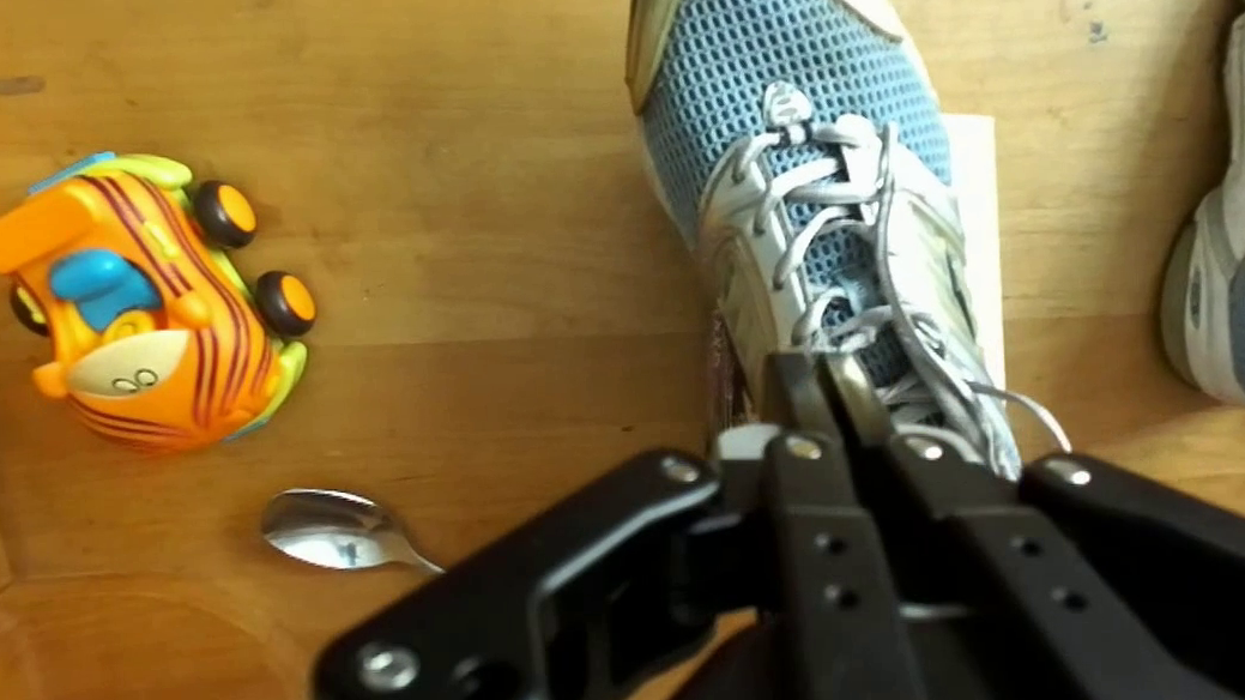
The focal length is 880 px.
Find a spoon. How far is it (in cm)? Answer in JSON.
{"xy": [330, 527], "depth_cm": 39.9}
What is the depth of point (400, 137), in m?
0.369
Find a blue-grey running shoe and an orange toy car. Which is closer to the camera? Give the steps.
Blue-grey running shoe: pixel (781, 96), depth ≈ 27.2 cm
Orange toy car: pixel (175, 368), depth ≈ 33.1 cm
Compare the depths: 27.2 < 33.1
Closer to the camera: blue-grey running shoe
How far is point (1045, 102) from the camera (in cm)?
37.7
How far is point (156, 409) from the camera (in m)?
0.337
